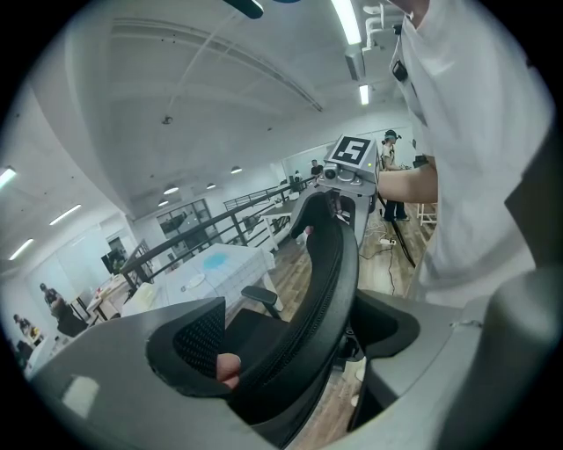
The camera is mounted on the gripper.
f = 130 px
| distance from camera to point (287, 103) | 3.3 meters |
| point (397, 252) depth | 1.5 meters |
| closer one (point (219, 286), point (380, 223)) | point (219, 286) |
